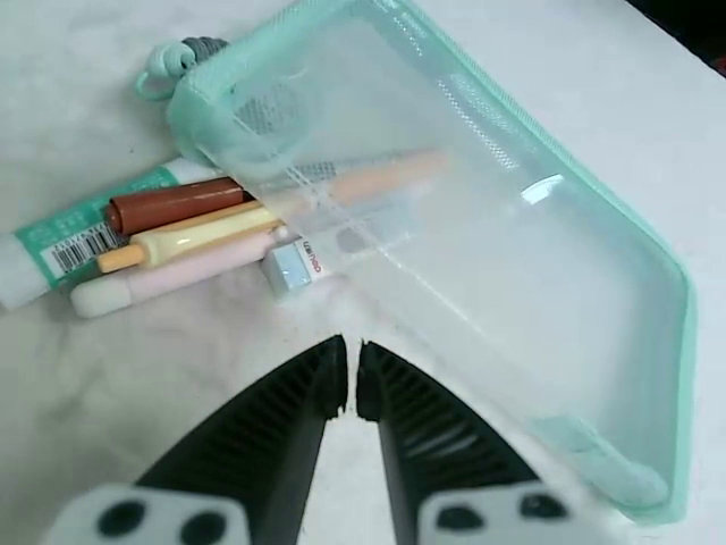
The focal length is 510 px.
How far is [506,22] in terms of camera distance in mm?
296

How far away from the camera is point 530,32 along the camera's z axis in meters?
0.300

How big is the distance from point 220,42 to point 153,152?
0.163 feet

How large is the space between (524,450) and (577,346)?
0.055 m

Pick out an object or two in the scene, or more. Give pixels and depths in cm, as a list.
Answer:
- small white eraser (297, 267): 17.5 cm
- green glue stick (79, 243): 15.1 cm
- peach pen (363, 183): 21.3 cm
- pink pen (171, 278): 15.6 cm
- brown pen (171, 204): 15.6 cm

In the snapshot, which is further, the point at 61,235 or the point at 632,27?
the point at 632,27

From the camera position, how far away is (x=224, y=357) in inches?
6.57

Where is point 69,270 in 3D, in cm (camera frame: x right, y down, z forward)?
(-8.9, -0.1, 15.0)

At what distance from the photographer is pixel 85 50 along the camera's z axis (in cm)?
19.4

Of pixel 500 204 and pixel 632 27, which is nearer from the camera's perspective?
pixel 500 204

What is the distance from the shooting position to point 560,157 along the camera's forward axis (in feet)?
0.859

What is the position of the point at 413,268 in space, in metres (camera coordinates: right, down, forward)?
(0.016, -0.002, 0.207)

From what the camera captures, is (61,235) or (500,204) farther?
(500,204)

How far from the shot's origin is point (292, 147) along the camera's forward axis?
8.14 inches

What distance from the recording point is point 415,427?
0.326ft

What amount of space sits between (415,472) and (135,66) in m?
0.188

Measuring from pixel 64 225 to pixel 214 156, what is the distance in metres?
0.048

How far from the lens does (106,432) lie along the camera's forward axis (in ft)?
0.483
